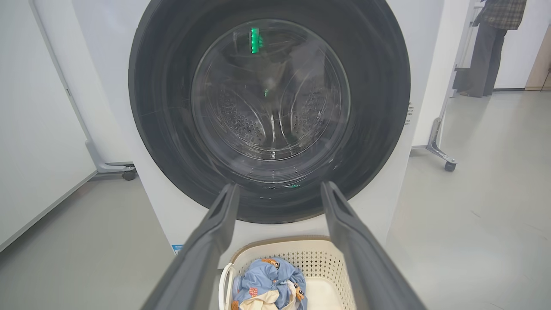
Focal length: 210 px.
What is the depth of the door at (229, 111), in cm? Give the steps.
Actual span ≈ 48.0 cm
Opposite edges: (132, 111), (406, 111)
Span in the image = 406 - 132 = 274 px
Depth = focal length * actual span / span in the image = 210 * 48.0 / 274 = 36.8 cm
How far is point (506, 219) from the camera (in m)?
0.730
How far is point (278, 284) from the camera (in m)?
0.499
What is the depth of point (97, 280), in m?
0.616
